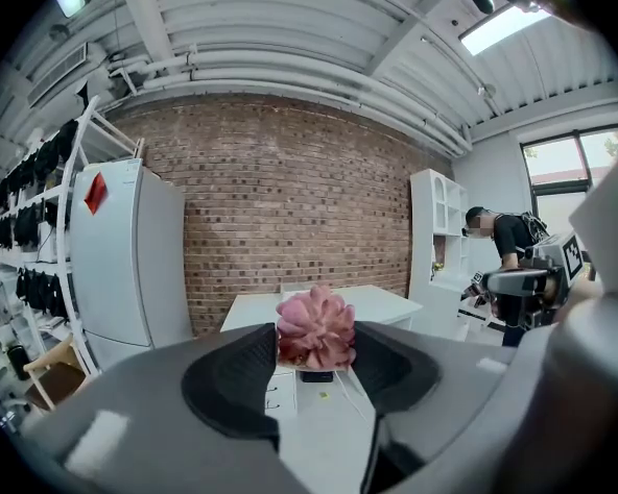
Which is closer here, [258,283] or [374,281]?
[258,283]

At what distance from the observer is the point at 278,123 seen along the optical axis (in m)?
1.18

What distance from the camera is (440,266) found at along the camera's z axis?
1616 mm

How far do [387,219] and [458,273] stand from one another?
129.7cm

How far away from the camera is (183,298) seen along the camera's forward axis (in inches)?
36.24

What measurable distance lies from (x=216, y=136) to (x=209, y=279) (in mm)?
1167

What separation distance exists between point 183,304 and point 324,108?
6.965 feet

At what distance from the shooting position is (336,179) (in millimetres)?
1343

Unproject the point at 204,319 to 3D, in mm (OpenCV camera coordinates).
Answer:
(-842, 578, 1068)

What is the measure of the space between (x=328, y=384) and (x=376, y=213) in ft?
5.29

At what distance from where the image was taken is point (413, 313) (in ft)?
2.85

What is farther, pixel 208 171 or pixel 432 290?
pixel 432 290

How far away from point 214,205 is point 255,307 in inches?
31.58

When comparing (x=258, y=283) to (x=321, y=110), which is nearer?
(x=258, y=283)

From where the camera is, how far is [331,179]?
1328mm

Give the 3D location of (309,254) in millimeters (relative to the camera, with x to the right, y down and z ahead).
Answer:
(4, 65, 1292)

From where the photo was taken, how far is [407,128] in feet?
4.81

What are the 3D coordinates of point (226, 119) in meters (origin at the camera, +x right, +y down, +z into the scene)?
(-0.722, -1.100, 1.051)

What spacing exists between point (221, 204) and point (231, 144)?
20.35 inches

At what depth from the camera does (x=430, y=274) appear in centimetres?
131.5

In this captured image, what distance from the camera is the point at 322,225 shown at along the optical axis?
1.31 m
